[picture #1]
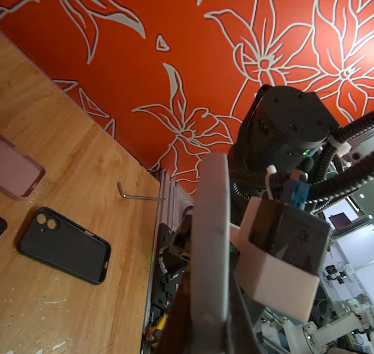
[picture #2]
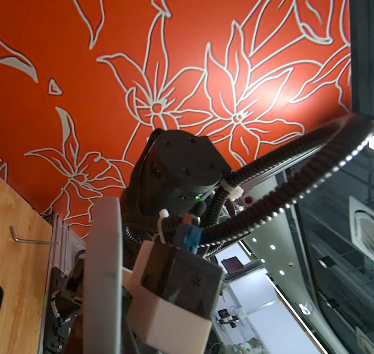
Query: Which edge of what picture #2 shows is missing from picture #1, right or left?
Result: right
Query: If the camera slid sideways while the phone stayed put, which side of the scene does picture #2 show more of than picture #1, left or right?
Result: right
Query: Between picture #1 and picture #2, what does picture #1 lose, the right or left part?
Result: right
